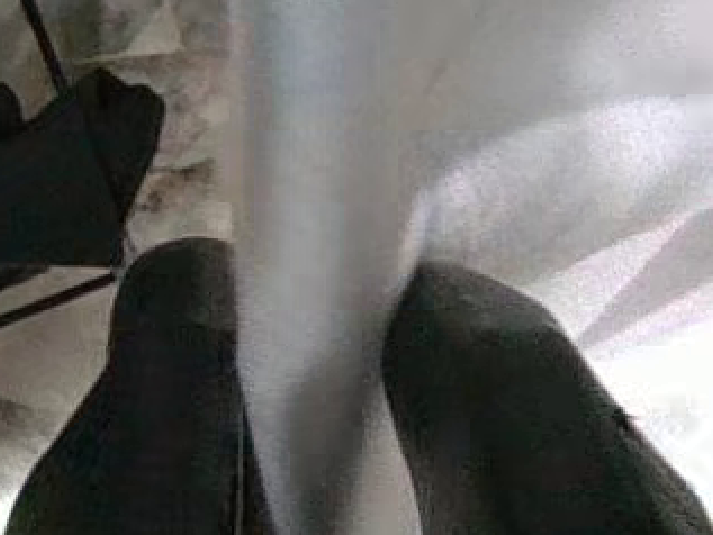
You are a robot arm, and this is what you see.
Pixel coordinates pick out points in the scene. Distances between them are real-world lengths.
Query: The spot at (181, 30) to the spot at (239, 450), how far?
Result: 108.7 centimeters.
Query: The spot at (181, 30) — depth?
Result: 109.0 centimeters.
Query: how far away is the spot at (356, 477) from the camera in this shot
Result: 8.2 centimeters.
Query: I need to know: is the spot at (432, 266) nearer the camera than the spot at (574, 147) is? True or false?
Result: True.
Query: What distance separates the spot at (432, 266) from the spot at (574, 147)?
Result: 3.3 centimeters.
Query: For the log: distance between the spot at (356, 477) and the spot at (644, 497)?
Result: 2.7 centimeters.
